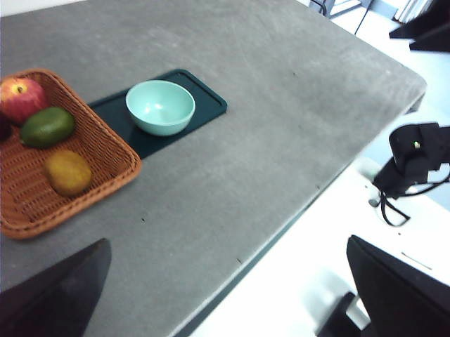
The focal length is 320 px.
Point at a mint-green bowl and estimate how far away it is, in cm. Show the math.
Location: (160, 107)
Opposite edges: (128, 91), (189, 122)
Apparent span = √((189 - 128)² + (122 - 91)²) = 68 px
Physical span ≈ 12.2 cm
Distance from the camera = focal length × physical span / apparent span = 320 × 12.2 / 68 = 57.4 cm
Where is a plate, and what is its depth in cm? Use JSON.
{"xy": [204, 98], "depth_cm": 68.9}
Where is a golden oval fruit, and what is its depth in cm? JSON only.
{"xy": [69, 172], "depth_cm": 44.9}
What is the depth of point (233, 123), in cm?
66.5
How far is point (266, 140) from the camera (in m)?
0.651
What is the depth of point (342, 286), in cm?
49.0
